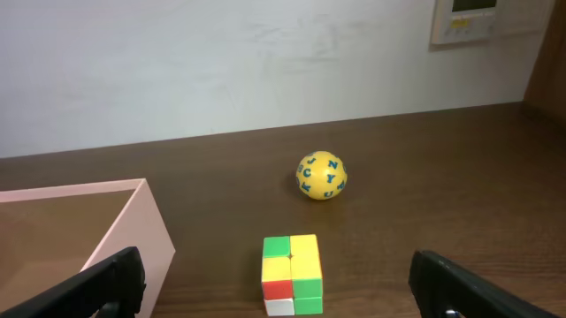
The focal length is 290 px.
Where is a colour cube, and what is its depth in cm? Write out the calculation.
Location: (292, 272)
Opposite edges: (262, 277), (321, 273)
Size in pixels = √((321 - 262)² + (277 - 273)²) = 59 px
Physical size ≈ 4.8 cm
Depth = focal length × physical size / size in pixels = 290 × 4.8 / 59 = 23.6 cm
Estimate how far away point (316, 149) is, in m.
0.523
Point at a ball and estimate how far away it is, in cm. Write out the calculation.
Location: (321, 170)
Opposite edges: (296, 175), (347, 175)
Size in pixels = 347 - 296 = 51 px
Physical size ≈ 6.4 cm
Depth = focal length × physical size / size in pixels = 290 × 6.4 / 51 = 36.4 cm
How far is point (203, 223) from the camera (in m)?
0.375
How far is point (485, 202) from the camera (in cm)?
35.7
